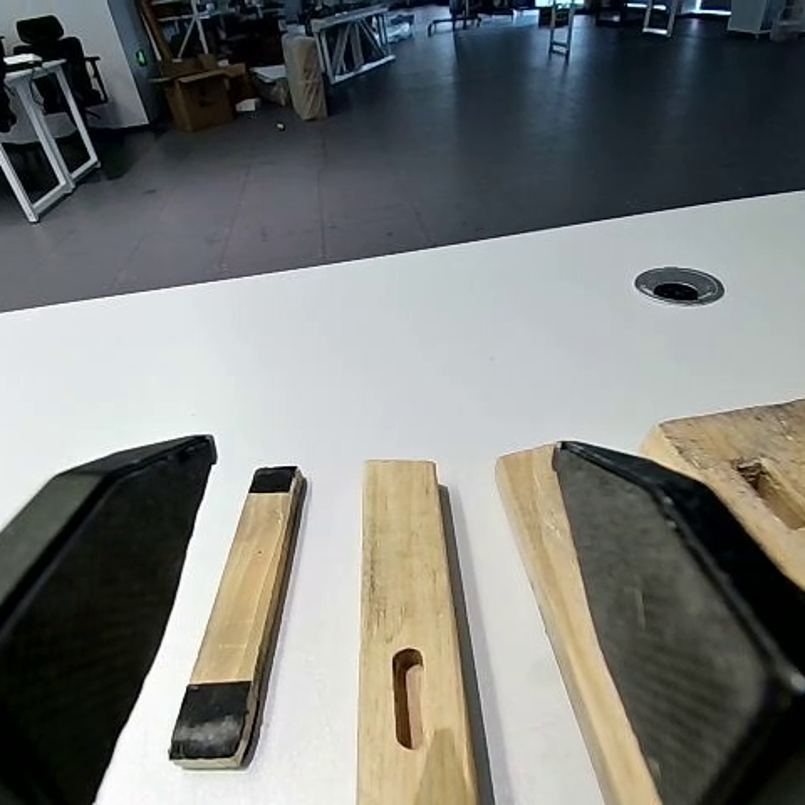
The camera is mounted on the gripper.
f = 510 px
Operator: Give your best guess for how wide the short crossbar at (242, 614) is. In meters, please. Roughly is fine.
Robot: 0.03
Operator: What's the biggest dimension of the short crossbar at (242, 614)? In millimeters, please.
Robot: 131
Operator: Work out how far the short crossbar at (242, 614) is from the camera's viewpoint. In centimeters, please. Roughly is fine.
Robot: 20
